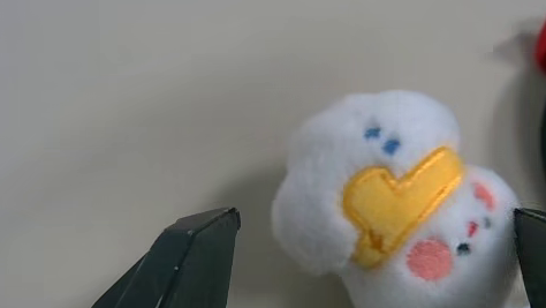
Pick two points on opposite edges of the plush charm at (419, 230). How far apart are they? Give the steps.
Real size ≈ 6.1 cm
Opposite edges: (305, 122), (500, 306)
Size in pixels = sqrt((500 - 305)^2 + (306 - 122)^2) = 268 px
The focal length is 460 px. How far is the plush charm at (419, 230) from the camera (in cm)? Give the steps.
Distance = focal length * real size / size in pixels = 460 * 6.1 / 268 = 10.5 cm
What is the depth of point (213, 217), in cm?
9.5
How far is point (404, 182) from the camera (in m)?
0.100
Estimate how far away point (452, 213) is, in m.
0.101
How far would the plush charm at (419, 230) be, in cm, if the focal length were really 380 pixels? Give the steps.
Distance = focal length * real size / size in pixels = 380 * 6.1 / 268 = 8.6 cm
